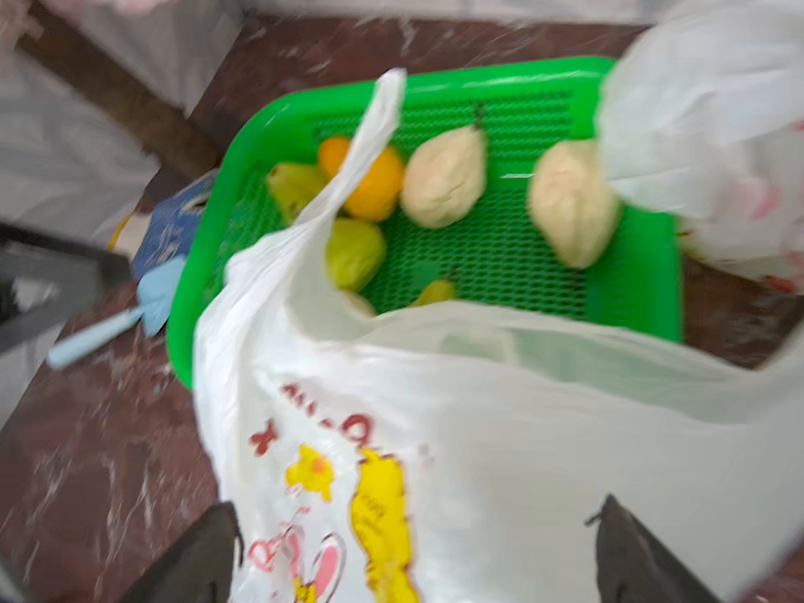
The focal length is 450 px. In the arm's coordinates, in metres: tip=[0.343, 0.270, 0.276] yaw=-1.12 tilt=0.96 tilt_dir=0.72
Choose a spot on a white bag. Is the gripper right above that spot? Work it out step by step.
White bag: at (353, 449)
Where the gripper would land: (546, 506)
Offset right in the picture ≈ -0.062 m
Offset up in the picture ≈ 0.022 m
Picture right, in the arm's axes = (cos(yaw), sin(yaw)) = (cos(-1.12), sin(-1.12)) = (0.436, -0.900)
Picture up, in the arm's axes = (-sin(yaw), cos(yaw)) = (0.900, 0.436)
Move = offset right × picture right + offset up × picture up = -0.062 × (0.436, -0.900) + 0.022 × (0.900, 0.436) = (-0.007, 0.065) m
New position = tip + move = (0.343, 0.270) + (-0.007, 0.065) = (0.336, 0.335) m
Distance to move = √((-0.007)² + 0.065²) = 0.065 m
Lined up (within 0.02 m)? 0.065 ≥ 0.02, so no
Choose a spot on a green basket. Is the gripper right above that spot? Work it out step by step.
Green basket: at (491, 252)
Where the gripper would land: (546, 506)
Offset right in the picture ≈ -0.025 m
Offset up in the picture ≈ 0.190 m
Picture right, in the arm's axes = (cos(yaw), sin(yaw)) = (cos(-1.12), sin(-1.12)) = (0.436, -0.900)
Picture up, in the arm's axes = (-sin(yaw), cos(yaw)) = (0.900, 0.436)
Move = offset right × picture right + offset up × picture up = -0.025 × (0.436, -0.900) + 0.190 × (0.900, 0.436) = (0.160, 0.105) m
New position = tip + move = (0.343, 0.270) + (0.160, 0.105) = (0.503, 0.375) m
Distance to move = √(0.160² + 0.105²) = 0.191 m
Lined up (within 0.02 m)? 0.191 ≥ 0.02, so no
